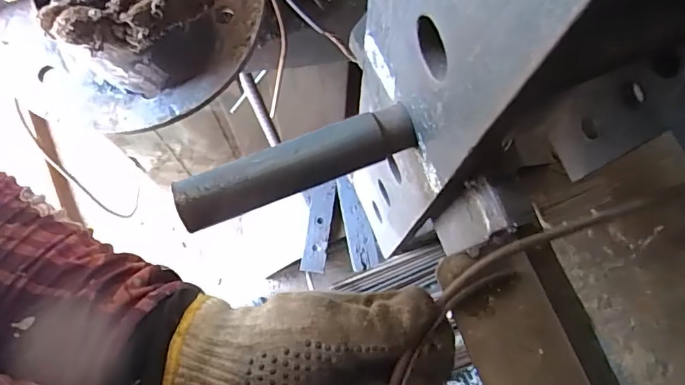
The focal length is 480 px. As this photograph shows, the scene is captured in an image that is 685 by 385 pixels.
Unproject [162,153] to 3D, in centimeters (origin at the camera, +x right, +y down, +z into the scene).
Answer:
(-36.1, -7.9, 96.9)

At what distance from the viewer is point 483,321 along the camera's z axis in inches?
9.79

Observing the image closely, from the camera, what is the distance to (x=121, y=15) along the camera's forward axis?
0.31 meters

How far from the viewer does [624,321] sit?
1.20m

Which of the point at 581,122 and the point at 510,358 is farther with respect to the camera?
the point at 581,122

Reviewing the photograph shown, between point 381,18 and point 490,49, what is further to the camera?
point 381,18

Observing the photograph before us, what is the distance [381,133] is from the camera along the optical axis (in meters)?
0.31

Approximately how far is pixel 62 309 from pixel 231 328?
95mm

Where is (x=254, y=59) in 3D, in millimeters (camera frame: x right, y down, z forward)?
(-101, -154, 558)

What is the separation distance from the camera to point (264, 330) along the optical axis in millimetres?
229

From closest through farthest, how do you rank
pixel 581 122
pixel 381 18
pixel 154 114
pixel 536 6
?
pixel 536 6 < pixel 381 18 < pixel 154 114 < pixel 581 122

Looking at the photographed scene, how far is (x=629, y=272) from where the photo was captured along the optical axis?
3.979 ft

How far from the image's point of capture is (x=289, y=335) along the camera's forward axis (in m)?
0.22

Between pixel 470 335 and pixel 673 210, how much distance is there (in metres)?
1.33

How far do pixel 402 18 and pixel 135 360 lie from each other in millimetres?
222

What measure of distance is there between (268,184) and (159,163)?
2.534 feet

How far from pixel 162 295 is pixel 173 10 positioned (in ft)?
0.63

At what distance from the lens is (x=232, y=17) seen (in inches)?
16.72

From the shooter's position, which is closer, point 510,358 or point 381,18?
point 510,358

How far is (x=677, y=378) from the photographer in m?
1.13

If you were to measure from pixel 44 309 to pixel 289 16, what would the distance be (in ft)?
1.23

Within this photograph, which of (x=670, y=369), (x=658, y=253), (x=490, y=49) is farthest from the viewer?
(x=658, y=253)

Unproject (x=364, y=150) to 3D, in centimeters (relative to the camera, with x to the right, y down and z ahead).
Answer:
(1.4, -2.7, 31.1)
